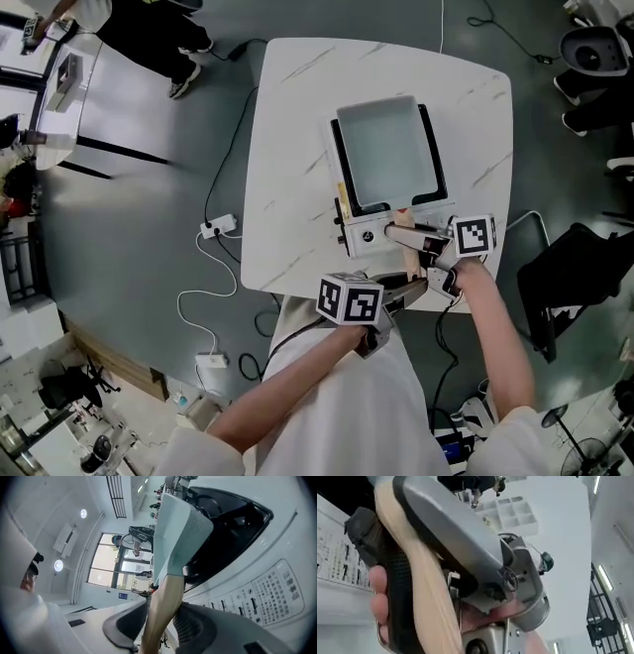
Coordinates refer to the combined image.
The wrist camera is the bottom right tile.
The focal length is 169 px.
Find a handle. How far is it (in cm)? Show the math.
Location: (426, 595)
Edge pixels: (413, 612), (451, 601)
Size in the image = sqrt((451 - 413)^2 + (612 - 601)^2) = 40 px
Actual size: about 2.3 cm
Depth = focal length * actual size / size in the image = 169 * 2.3 / 40 = 9.7 cm
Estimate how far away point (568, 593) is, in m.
2.222
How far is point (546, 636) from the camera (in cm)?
209.0
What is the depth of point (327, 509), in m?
0.110
